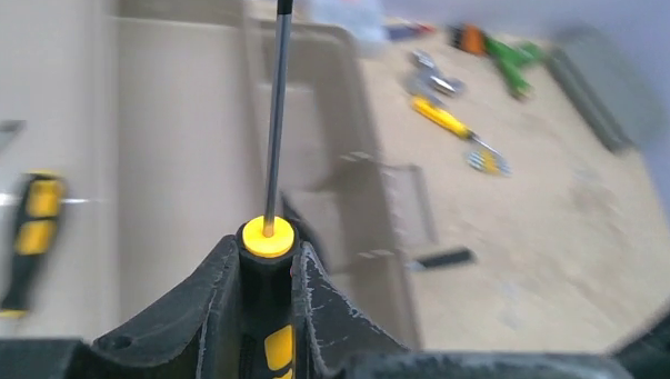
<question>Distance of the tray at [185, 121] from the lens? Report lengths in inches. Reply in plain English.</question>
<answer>From the lens, the tray at [185, 121] is about 16.0in away.</answer>
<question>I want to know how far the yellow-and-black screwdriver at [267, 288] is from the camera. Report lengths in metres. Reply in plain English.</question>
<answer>From the viewpoint of this photo, the yellow-and-black screwdriver at [267, 288] is 0.127m away.</answer>
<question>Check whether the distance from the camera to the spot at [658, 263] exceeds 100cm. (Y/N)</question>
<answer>N</answer>
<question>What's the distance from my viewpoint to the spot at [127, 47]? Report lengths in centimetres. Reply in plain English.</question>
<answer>The spot at [127, 47] lies at roughly 41.2cm from the camera.</answer>
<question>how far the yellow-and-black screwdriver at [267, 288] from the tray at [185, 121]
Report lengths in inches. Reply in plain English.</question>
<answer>The 3D distance between the yellow-and-black screwdriver at [267, 288] and the tray at [185, 121] comes to 12.3in.</answer>
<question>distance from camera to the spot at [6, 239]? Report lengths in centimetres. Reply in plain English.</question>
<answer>The camera is separated from the spot at [6, 239] by 26.8cm.</answer>
